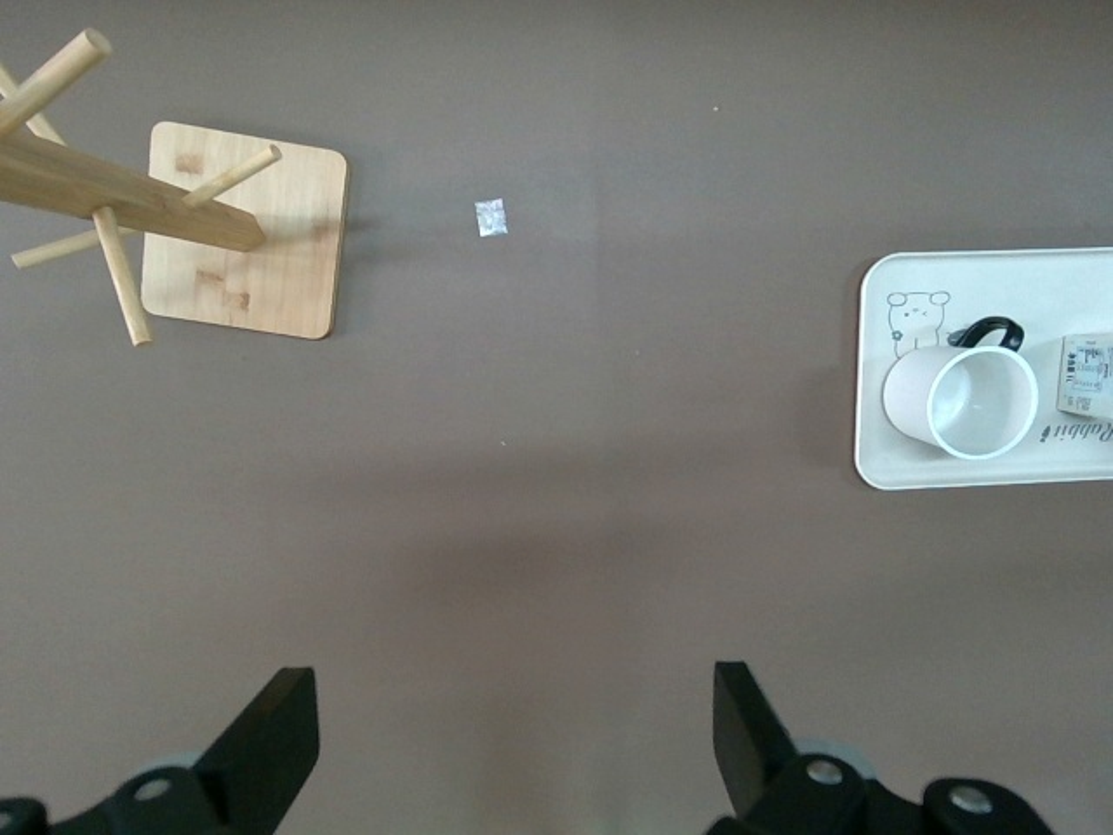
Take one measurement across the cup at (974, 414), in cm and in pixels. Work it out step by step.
True span ≈ 10.2 cm
Edge pixels: (943, 346), (993, 457)
Span in the image = √((993 − 943)² + (457 − 346)²) = 122 px
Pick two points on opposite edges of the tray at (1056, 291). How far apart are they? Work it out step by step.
True span ≈ 21.9 cm
Edge pixels: (983, 253), (983, 484)
Span in the image = 484 − 253 = 231 px
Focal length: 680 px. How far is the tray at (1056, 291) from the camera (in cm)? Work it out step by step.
Distance from the camera = focal length × true span / span in the image = 680 × 21.9 / 231 = 64.5 cm
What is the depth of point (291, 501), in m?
0.62
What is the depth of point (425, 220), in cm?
58.5
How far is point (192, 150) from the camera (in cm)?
55.8
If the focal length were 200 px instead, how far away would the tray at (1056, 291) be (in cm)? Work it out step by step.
Distance from the camera = focal length × true span / span in the image = 200 × 21.9 / 231 = 19.0 cm
